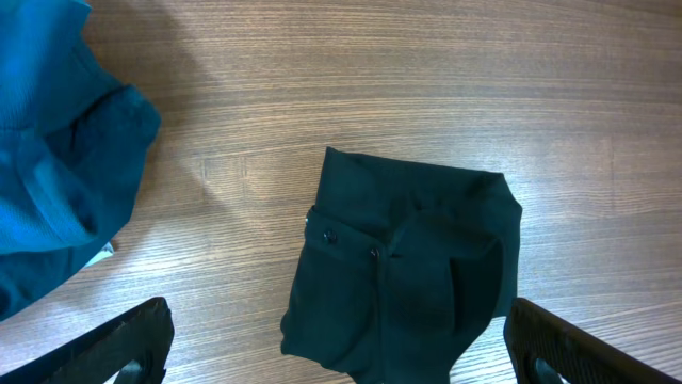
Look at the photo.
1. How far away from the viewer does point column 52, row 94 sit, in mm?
219 mm
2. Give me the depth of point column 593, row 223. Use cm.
41.8 cm
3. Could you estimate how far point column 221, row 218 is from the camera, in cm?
31.9 cm
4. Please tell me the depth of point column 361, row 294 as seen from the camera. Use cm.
28.7 cm
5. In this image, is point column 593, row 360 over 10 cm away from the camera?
no
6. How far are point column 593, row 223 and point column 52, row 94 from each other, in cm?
54.0 cm
